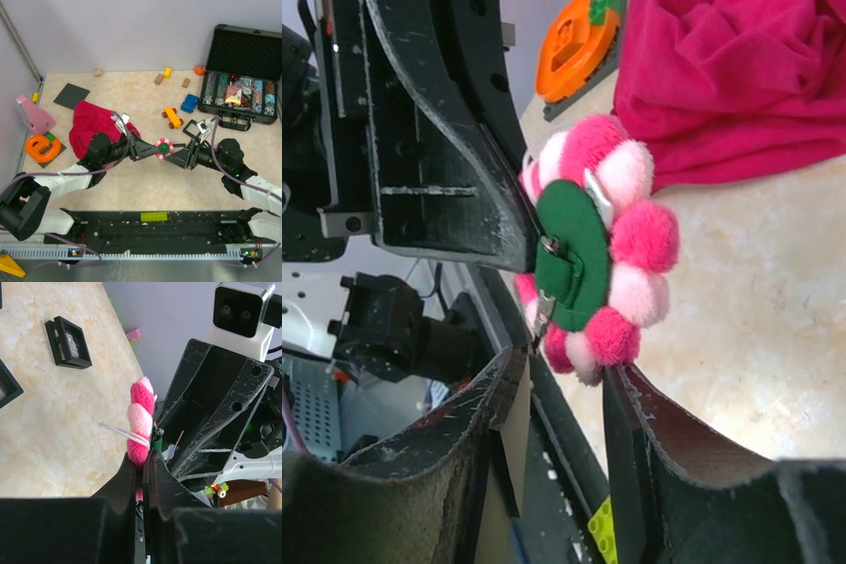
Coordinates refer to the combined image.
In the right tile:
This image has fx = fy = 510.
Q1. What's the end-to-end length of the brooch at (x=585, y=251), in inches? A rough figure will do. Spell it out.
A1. three inches

